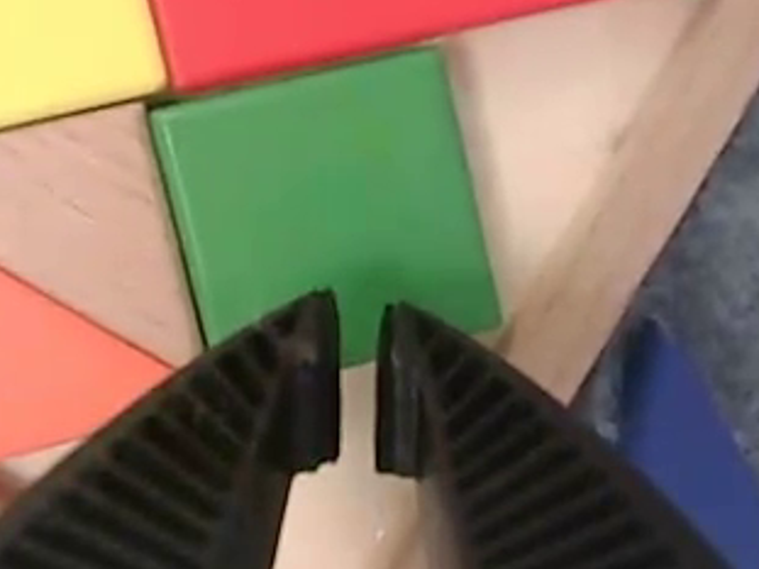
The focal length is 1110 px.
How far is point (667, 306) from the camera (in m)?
0.15
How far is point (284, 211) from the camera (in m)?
0.13
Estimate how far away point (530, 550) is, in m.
0.09
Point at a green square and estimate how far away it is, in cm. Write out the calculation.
Position in the image: (328, 196)
Endpoints: (181, 252), (471, 187)
Size in the image = sqrt((471 - 181)^2 + (252 - 187)^2) = 297 px
Physical size: about 3.5 cm
Depth = focal length * physical size / size in the image = 1110 * 3.5 / 297 = 13.1 cm
